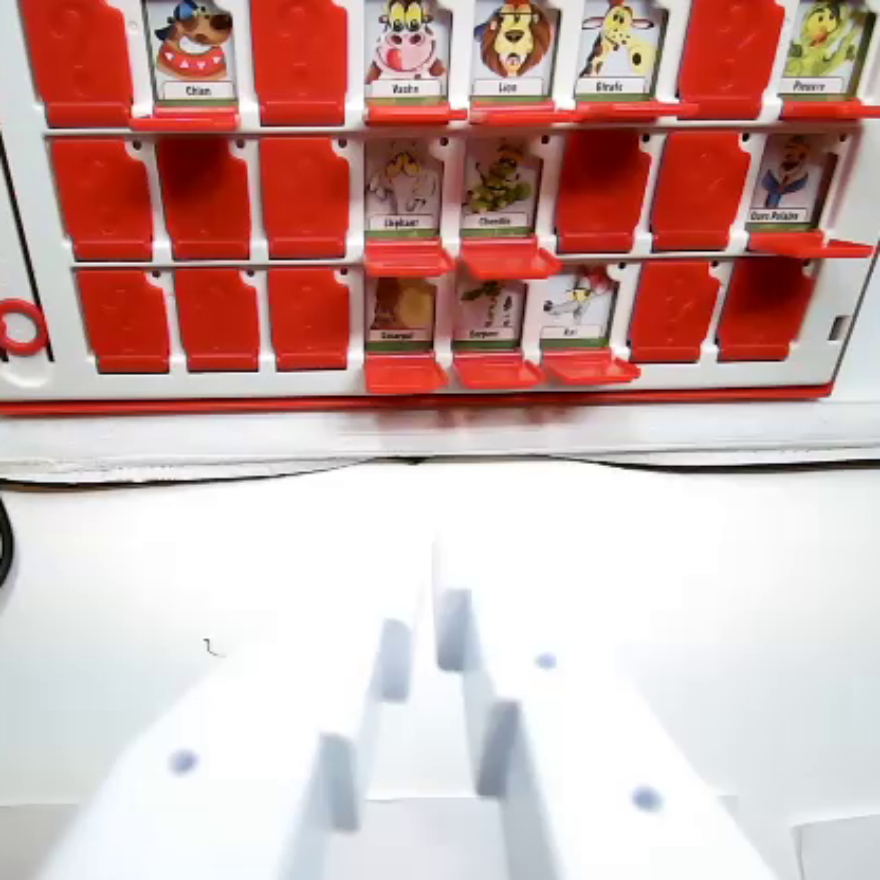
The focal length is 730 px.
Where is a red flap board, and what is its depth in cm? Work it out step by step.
Pixel: (75, 37)
Edges: (32, 63), (127, 63)
Apparent size = 127 − 32 = 95 px
Physical size ≈ 2.7 cm
Depth = focal length × physical size / apparent size = 730 × 2.7 / 95 = 20.7 cm
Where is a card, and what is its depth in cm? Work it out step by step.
Pixel: (614, 72)
Edges: (581, 48), (657, 54)
Apparent size = √((657 − 581)² + (54 − 48)²) = 76 px
Physical size ≈ 2.3 cm
Depth = focal length × physical size / apparent size = 730 × 2.3 / 76 = 22.1 cm
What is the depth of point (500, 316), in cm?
26.0
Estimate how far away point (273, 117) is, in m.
0.218
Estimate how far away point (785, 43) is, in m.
0.215
